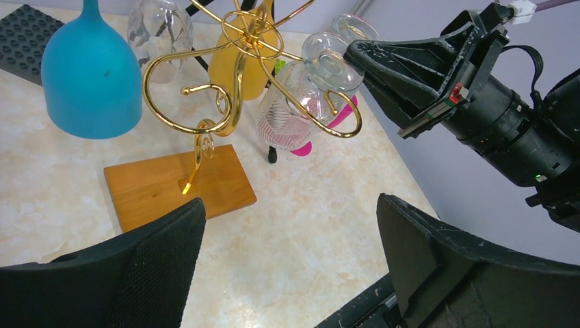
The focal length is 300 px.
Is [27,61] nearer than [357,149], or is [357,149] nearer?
[27,61]

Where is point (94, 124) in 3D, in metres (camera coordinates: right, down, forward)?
(-0.177, -0.035, 0.258)

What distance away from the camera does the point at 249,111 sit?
65.0 cm

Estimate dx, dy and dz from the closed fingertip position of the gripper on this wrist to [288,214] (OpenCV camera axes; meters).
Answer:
(-0.011, 0.077, 0.420)

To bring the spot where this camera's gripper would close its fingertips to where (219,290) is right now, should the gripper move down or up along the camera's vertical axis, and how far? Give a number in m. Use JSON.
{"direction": "down", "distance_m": 0.171}

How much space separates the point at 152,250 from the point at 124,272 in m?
0.014

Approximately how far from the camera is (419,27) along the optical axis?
2.645ft

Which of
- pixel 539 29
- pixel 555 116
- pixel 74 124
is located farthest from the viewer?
pixel 539 29

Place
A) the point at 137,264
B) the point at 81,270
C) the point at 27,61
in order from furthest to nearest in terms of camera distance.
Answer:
1. the point at 27,61
2. the point at 137,264
3. the point at 81,270

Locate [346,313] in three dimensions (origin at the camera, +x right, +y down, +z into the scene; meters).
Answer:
(0.093, 0.269, 0.529)

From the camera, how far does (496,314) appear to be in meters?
0.064

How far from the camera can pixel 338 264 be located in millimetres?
569

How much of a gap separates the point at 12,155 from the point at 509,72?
942 millimetres

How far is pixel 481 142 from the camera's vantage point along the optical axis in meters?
0.260

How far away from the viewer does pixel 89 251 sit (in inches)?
3.24

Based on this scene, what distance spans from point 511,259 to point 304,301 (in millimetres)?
481

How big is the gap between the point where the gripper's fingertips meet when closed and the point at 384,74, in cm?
14.4

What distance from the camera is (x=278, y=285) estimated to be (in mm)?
491

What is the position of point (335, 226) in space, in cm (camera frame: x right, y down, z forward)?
(8.4, 12.9, 61.1)

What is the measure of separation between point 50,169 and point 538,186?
0.588m

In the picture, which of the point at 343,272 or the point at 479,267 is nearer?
the point at 479,267

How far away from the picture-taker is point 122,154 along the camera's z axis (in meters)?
0.470

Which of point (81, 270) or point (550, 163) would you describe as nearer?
point (81, 270)

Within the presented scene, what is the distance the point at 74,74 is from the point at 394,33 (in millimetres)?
848

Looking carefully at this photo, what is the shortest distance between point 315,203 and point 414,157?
42.7cm

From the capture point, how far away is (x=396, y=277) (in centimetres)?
12.3

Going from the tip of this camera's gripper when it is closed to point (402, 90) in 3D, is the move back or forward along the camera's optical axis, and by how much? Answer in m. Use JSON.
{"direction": "forward", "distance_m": 0.088}
